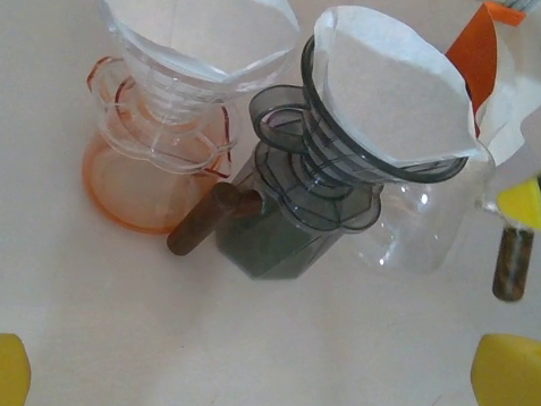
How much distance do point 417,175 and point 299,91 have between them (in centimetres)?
7.1

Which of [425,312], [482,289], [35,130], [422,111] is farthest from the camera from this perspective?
[482,289]

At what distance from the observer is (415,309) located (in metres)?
0.40

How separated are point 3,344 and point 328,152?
7.10 inches

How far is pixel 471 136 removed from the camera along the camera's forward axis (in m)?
0.24

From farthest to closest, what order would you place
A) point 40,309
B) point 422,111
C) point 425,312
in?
point 425,312
point 40,309
point 422,111

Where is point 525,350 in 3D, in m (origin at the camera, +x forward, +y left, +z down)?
(0.084, -0.046, 0.027)

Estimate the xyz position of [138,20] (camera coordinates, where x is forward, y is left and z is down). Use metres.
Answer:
(0.207, 0.063, -0.087)

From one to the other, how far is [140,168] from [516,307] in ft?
1.26

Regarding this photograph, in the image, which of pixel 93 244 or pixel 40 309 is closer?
pixel 40 309

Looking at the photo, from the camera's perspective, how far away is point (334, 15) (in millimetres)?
235

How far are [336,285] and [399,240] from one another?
0.09 metres

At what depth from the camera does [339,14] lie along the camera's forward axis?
0.782 feet

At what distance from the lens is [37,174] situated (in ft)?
1.04

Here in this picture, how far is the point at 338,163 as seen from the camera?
0.24m

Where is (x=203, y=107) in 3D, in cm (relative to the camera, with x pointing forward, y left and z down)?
(23.8, 3.6, -5.2)

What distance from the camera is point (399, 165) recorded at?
0.703ft

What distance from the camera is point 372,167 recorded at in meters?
0.21

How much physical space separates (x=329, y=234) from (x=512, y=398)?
0.655 ft

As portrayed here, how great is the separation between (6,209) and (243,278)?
0.578 feet

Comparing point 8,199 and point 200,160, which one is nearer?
point 200,160

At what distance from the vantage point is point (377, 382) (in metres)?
0.35

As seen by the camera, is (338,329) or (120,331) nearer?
(120,331)
